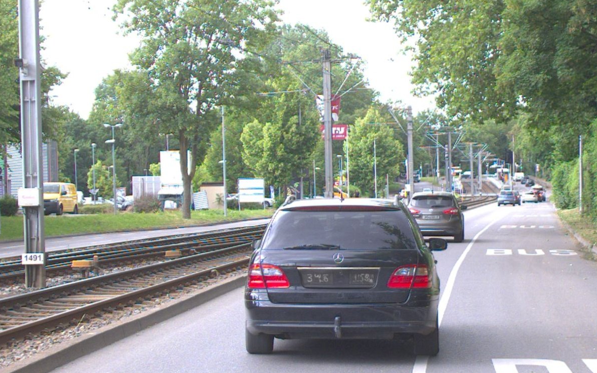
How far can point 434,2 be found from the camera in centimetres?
6032

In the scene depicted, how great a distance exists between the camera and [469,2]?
200 ft

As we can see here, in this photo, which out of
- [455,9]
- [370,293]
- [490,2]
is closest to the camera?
[370,293]

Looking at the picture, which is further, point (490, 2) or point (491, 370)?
point (490, 2)

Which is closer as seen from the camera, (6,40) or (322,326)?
(322,326)

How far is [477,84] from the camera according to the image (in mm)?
61706

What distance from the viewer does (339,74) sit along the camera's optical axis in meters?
74.6

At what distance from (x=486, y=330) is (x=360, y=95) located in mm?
56023

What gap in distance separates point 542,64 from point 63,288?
806 inches

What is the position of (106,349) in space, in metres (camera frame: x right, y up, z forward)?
(-1.79, -1.51, 16.07)

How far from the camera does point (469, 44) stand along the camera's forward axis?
194ft

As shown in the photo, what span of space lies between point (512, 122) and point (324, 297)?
5419cm

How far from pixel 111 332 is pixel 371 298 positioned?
3.58 metres

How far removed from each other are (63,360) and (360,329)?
8.18 ft

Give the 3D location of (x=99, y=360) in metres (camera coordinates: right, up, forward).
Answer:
(-1.78, -1.55, 15.38)

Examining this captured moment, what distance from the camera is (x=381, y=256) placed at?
47.9 feet

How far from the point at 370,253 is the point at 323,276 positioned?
0.44 metres

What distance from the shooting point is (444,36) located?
6546cm

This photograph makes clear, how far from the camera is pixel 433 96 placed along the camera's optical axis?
6801cm

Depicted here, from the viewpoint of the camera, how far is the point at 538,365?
50.2 feet

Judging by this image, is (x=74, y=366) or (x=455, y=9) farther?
(x=455, y=9)

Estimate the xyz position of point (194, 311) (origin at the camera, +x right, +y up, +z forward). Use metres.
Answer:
(-1.29, -1.53, 21.28)

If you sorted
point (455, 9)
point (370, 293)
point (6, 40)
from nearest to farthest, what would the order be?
1. point (370, 293)
2. point (455, 9)
3. point (6, 40)
